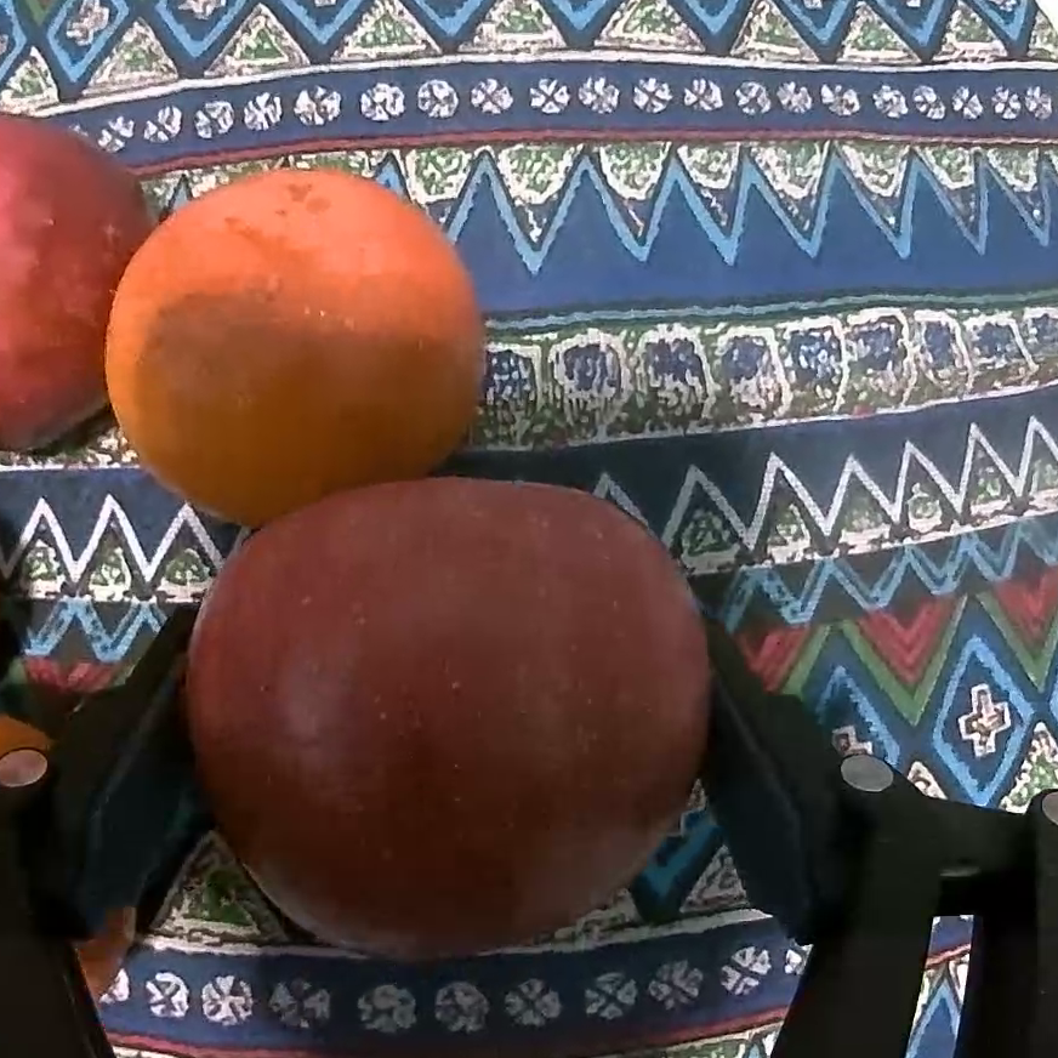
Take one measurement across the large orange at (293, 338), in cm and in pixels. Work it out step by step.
True size ~ 6.3 cm
Opposite edges: (109, 395), (472, 283)
Size in pixels = sqrt((472 - 109)**2 + (395 - 283)**2) = 380 px
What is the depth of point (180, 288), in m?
0.11
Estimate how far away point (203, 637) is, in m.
0.09
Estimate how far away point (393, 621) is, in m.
0.07
